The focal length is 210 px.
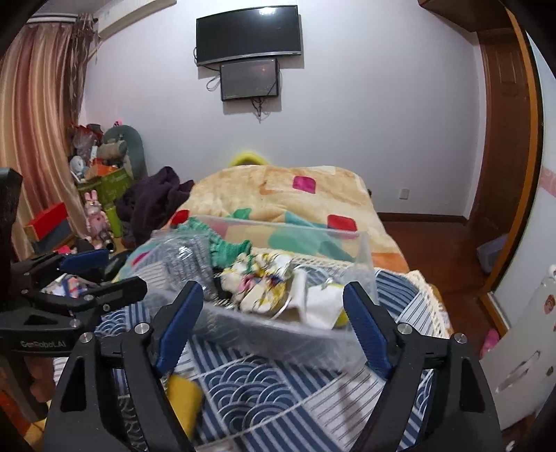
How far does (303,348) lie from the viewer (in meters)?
0.16

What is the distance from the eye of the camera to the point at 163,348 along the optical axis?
0.206 ft

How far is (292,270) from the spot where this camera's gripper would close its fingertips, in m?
0.06

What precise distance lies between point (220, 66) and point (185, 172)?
2.876 feet

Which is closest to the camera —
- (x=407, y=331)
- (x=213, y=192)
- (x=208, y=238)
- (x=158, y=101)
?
(x=407, y=331)

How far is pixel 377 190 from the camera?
155.1 cm

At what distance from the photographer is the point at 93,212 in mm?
818

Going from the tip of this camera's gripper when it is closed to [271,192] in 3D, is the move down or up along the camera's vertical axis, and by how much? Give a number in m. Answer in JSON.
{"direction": "up", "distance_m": 0.164}

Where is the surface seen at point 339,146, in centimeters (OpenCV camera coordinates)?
(49.4, -60.8, 141.2)

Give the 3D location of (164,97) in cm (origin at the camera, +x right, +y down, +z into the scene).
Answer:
(-82.8, -103.6, 127.7)

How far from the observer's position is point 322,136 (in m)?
1.39

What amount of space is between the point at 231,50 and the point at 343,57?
76.8cm

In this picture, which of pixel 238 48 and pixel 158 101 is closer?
pixel 238 48

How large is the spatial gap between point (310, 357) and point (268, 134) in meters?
1.48

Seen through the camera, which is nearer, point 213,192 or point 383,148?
point 213,192

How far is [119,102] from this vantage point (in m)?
1.27

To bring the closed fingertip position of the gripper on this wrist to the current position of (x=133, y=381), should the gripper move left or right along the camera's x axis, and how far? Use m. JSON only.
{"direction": "left", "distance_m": 0.043}

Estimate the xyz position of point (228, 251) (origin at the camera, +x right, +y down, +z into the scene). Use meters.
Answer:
(-0.056, 0.027, 0.280)

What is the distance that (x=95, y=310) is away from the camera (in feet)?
0.30

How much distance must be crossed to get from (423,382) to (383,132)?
5.308 ft

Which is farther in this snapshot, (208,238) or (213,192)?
(213,192)

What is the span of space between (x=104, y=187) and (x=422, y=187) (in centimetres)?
251.5

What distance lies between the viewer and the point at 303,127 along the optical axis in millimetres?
1370

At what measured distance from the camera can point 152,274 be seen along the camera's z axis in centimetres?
30.3

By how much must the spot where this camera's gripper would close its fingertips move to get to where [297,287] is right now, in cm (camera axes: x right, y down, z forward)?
(2.2, 1.1, 4.7)

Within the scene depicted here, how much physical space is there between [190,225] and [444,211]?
7.225 feet

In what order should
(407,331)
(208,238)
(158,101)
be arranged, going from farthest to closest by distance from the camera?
(158,101) → (208,238) → (407,331)
